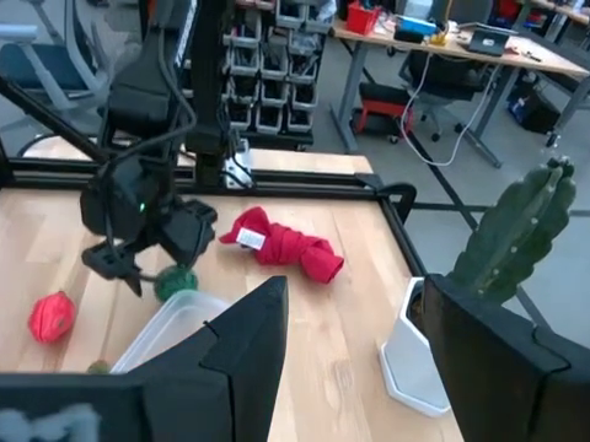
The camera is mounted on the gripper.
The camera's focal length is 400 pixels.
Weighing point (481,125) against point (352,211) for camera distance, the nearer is point (352,211).
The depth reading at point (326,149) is 2.68 m.
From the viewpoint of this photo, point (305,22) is 2.08 m away.
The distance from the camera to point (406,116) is 2.88 m.
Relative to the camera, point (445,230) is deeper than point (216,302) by 1.69 m.
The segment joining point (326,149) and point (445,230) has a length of 0.96 m.
